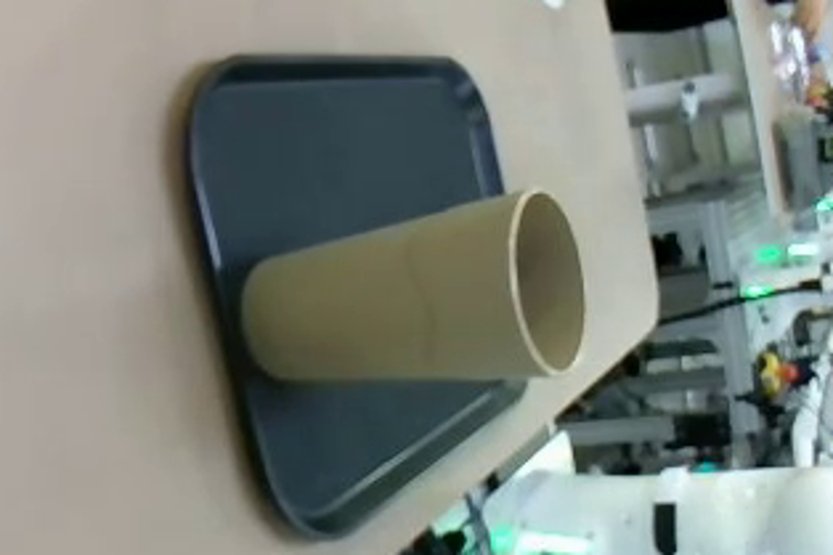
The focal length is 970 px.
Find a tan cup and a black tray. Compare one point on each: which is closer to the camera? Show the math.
Tan cup: at (462, 293), depth ~ 40.6 cm
Black tray: at (317, 152), depth ~ 55.1 cm
Depths: 40.6 < 55.1
Answer: tan cup
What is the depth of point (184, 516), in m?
0.44
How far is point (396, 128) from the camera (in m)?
0.63
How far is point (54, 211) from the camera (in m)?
0.39
